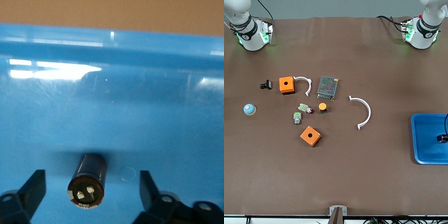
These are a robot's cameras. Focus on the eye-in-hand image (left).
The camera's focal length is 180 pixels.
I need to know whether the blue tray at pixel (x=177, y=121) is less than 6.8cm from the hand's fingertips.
no
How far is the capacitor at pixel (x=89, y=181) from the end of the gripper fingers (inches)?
approximately 1.2in
